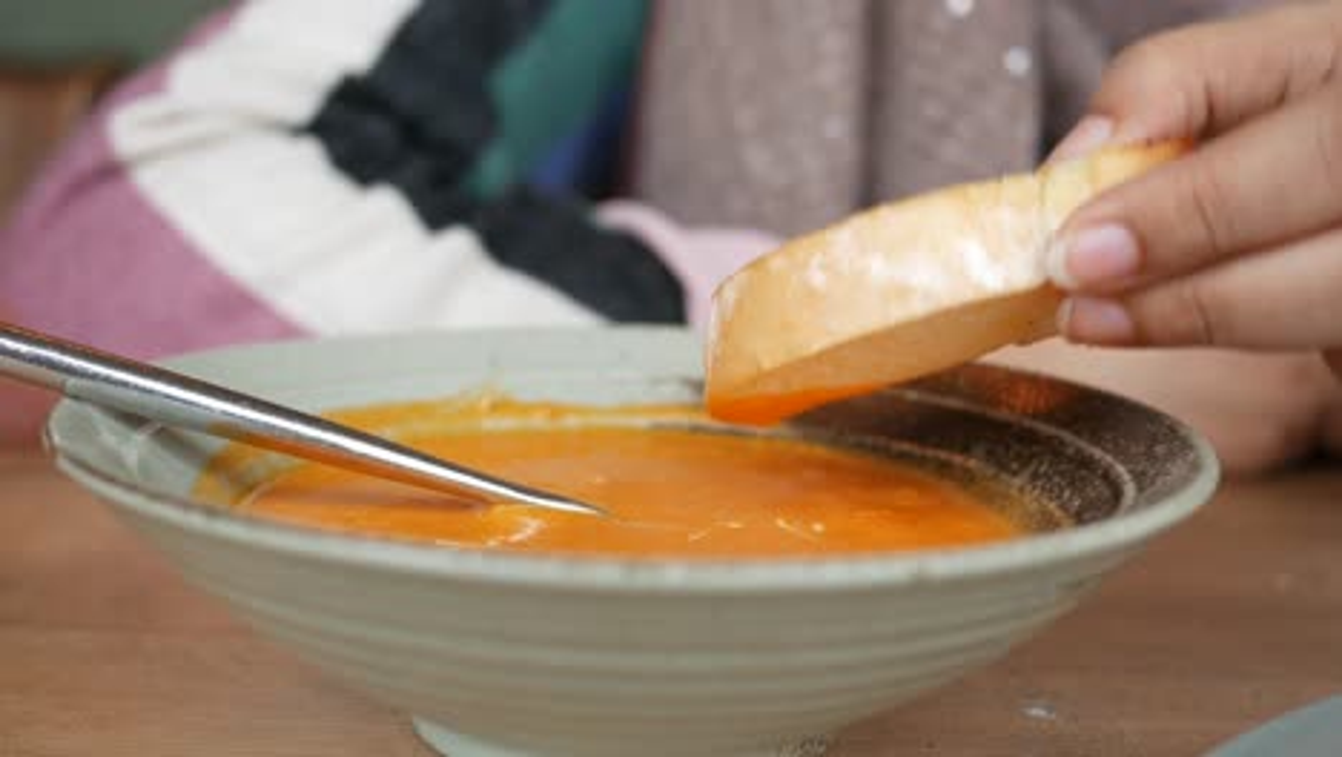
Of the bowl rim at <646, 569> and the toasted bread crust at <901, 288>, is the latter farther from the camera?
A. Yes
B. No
A
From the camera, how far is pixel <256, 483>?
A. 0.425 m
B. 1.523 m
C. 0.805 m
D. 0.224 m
A
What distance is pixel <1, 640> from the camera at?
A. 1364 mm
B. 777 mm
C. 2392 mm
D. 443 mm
D
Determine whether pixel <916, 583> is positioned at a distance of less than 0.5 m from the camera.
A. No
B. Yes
B
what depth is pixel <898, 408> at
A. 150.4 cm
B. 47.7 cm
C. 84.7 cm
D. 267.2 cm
B
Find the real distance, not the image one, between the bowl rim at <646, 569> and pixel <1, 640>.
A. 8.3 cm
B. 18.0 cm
B
